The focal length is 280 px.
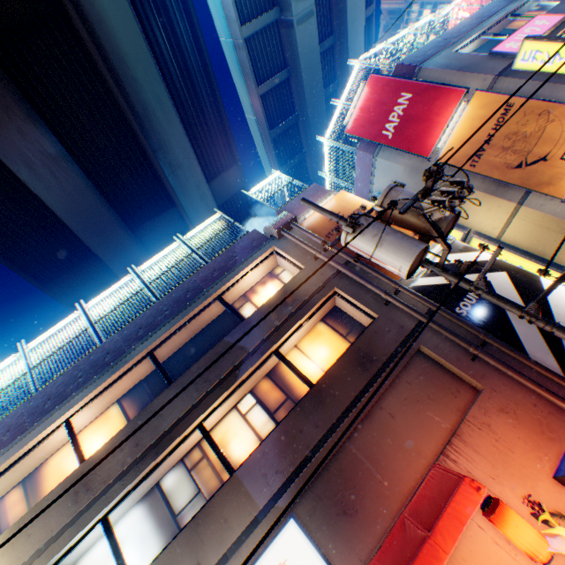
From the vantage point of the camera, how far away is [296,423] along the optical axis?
7027 millimetres

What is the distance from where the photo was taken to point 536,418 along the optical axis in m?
6.30

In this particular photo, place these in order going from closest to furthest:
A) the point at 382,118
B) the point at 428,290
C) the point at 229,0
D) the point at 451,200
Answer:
the point at 451,200 < the point at 428,290 < the point at 382,118 < the point at 229,0

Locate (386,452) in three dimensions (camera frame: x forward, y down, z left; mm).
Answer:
(6613, 3978, -2428)

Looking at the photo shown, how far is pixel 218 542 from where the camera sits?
19.4 feet

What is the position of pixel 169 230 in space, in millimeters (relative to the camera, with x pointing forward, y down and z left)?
(23328, -4265, 9295)

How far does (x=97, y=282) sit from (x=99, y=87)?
12886 mm

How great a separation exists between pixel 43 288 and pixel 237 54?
68.9 ft

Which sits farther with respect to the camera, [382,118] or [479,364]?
[382,118]

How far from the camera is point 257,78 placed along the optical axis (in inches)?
825

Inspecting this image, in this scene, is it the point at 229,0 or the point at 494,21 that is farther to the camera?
the point at 229,0

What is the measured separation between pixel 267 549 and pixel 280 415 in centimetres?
286

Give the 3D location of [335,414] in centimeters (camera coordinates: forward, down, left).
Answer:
(700, 327, -132)

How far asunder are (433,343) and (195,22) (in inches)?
877

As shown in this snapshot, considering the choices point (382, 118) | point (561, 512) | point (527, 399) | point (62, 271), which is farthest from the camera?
point (62, 271)

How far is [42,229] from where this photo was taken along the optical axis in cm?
1755

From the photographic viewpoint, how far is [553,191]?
9.33 meters

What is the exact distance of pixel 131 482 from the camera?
6.83 meters

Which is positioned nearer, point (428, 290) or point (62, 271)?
point (428, 290)

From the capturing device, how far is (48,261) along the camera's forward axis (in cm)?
1888

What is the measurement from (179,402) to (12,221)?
17020 millimetres

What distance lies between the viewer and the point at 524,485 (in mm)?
5684

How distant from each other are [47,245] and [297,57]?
21716 millimetres
